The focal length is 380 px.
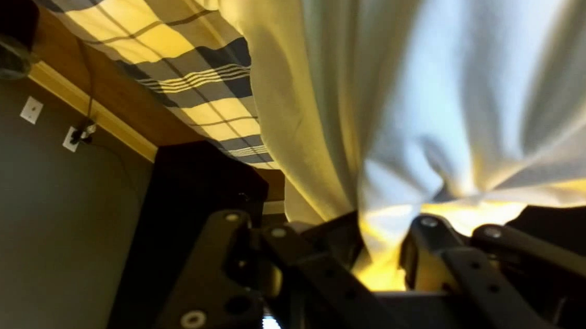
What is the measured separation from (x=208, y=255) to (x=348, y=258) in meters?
0.045

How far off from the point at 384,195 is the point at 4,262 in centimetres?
194.6

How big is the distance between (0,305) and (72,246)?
366mm

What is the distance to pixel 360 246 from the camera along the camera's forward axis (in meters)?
0.104

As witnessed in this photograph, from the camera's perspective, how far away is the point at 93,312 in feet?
6.281

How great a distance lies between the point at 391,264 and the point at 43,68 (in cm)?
219.5

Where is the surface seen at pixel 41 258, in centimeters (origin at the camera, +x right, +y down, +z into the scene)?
(-111.5, 41.7, 173.1)

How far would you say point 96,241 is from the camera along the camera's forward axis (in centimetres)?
198.8

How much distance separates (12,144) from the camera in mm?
1700

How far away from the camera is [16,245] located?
1.649 meters

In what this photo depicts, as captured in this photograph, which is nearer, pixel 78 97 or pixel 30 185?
pixel 30 185

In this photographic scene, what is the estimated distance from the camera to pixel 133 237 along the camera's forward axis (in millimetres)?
2189

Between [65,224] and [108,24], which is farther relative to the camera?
[65,224]

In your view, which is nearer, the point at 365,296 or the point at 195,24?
the point at 365,296

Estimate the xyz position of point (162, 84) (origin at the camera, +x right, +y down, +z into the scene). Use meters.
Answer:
(-0.293, -0.180, 0.872)

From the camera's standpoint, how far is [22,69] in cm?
159.5

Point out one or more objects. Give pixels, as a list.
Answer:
- white pillow [439,93]

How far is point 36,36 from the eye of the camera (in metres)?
1.704
